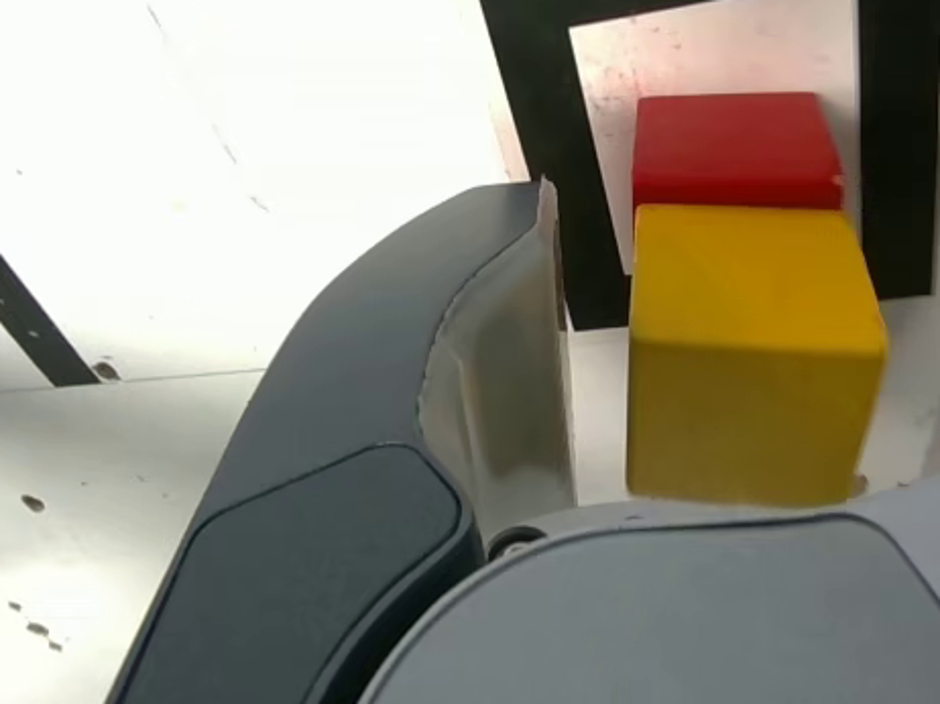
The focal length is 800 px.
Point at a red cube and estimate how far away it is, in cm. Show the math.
Location: (727, 149)
Endpoints: (635, 151), (835, 151)
Apparent span = 835 - 635 = 200 px
Physical span: about 3.9 cm
Distance = focal length * physical span / apparent span = 800 * 3.9 / 200 = 15.6 cm
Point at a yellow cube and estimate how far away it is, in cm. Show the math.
Location: (759, 338)
Endpoints: (631, 351), (884, 361)
Apparent span = sqrt((884 - 631)^2 + (361 - 351)^2) = 253 px
Physical span: about 3.8 cm
Distance = focal length * physical span / apparent span = 800 * 3.8 / 253 = 12.0 cm
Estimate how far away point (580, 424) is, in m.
0.255
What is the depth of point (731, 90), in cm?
18.3
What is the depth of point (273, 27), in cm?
18.7
